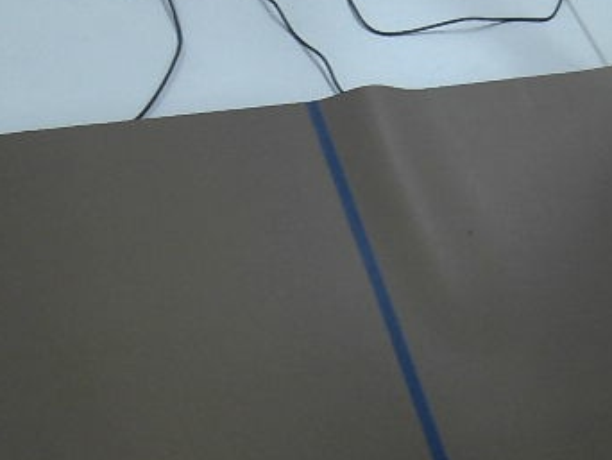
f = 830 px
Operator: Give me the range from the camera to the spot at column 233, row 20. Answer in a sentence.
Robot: Relative to the camera, the spot at column 233, row 20 sits at a depth of 91.2 centimeters.
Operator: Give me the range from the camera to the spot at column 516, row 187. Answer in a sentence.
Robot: Relative to the camera, the spot at column 516, row 187 sits at a depth of 69.9 centimeters.
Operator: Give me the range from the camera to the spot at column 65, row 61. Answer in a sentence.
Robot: Relative to the camera, the spot at column 65, row 61 sits at a depth of 83.8 centimeters.
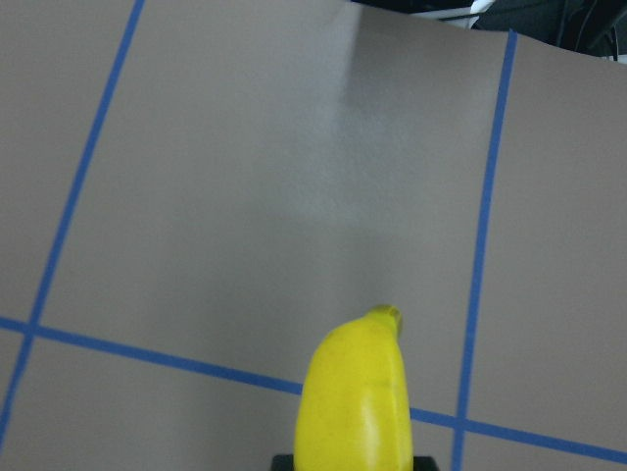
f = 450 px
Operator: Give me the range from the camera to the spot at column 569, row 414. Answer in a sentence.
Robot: Relative to the camera, the spot at column 569, row 414 sits at a depth of 41.6 centimeters.
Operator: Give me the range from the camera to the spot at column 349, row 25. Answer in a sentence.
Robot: Relative to the camera, the spot at column 349, row 25 sits at a depth of 49.1 centimeters.
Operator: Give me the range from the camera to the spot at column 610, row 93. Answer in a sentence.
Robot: Relative to the camera, the spot at column 610, row 93 sits at a depth of 48.5 centimeters.
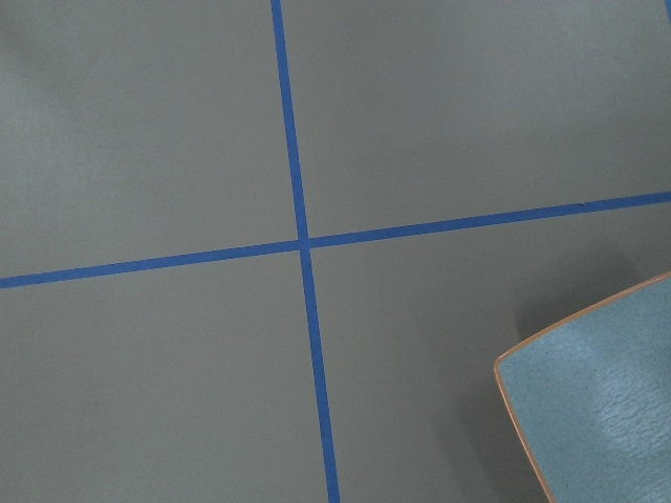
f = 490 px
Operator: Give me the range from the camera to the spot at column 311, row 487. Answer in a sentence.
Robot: Relative to the camera, the spot at column 311, row 487 sits at a depth of 43.1 centimeters.
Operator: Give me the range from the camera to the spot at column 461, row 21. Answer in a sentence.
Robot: Relative to the camera, the spot at column 461, row 21 sits at a depth of 49.9 centimeters.
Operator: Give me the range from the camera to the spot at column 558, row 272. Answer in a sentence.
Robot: Relative to the camera, the spot at column 558, row 272 sits at a depth of 45.4 centimeters.
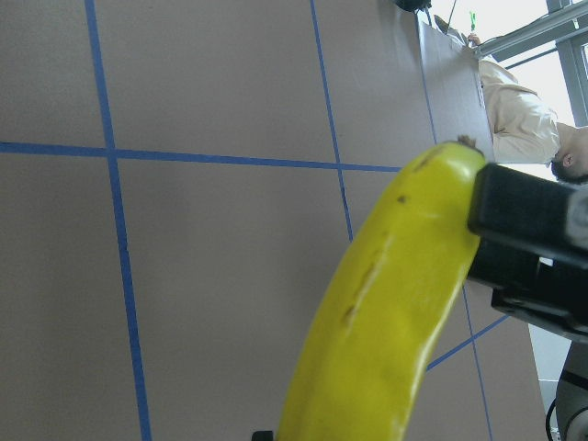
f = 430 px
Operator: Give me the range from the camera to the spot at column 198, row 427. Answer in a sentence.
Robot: Relative to the camera, the spot at column 198, row 427 sits at a depth of 47.1 centimeters.
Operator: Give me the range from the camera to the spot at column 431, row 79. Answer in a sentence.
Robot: Relative to the camera, the spot at column 431, row 79 sits at a depth of 106.7 centimeters.
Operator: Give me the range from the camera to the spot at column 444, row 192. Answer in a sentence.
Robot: Relative to the camera, the spot at column 444, row 192 sits at a depth of 14.9 centimeters.
